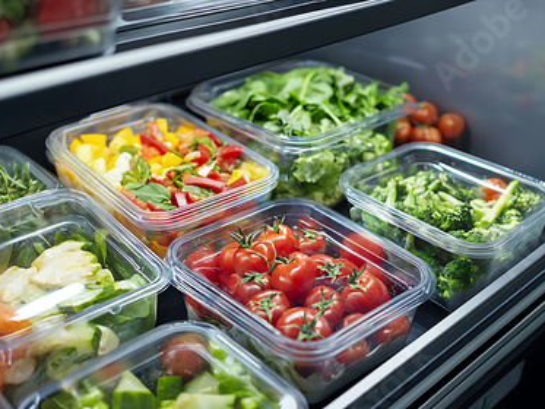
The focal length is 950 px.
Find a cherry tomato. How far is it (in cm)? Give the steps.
Pixel: (303, 325)
Edges: (279, 320), (330, 330)
Span in pixels = sqrt((330 - 279)^2 + (330 - 320)^2) = 52 px
True span: about 3.2 cm
Distance = focal length * true span / span in pixels = 950 * 3.2 / 52 = 58.5 cm
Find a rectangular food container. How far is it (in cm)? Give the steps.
Pixel: (328, 351)
Edges: (167, 260), (409, 322)
Span in pixels = sqrt((409 - 167)^2 + (322 - 260)^2) = 250 px
True span: about 15.8 cm
Distance = focal length * true span / span in pixels = 950 * 15.8 / 250 = 60.0 cm
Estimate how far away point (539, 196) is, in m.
0.743
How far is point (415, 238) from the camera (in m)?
0.687
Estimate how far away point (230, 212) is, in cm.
69.0
